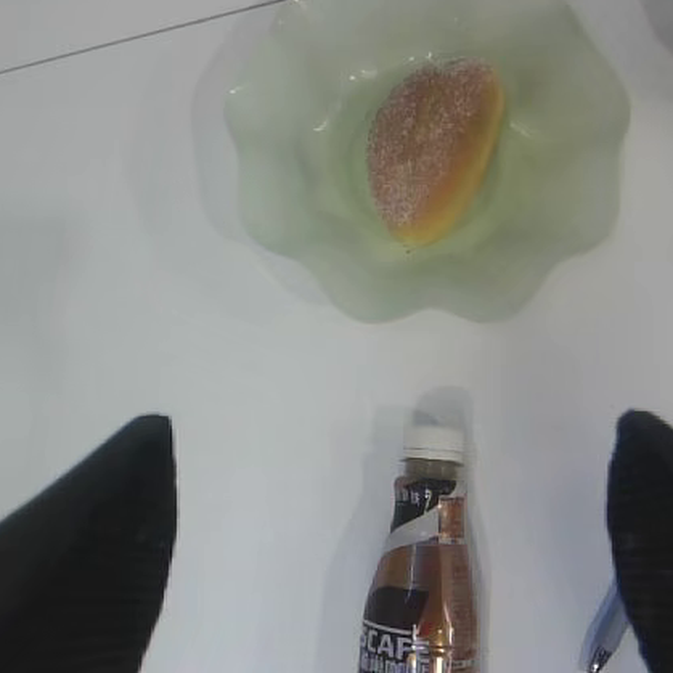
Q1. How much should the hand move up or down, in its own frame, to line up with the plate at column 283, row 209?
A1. down by 58 mm

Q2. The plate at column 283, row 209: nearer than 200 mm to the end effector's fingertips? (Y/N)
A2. N

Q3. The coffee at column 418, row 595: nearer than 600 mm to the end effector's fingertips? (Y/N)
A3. Y

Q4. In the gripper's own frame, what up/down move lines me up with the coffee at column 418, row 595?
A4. down by 211 mm

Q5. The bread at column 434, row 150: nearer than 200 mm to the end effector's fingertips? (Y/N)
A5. N

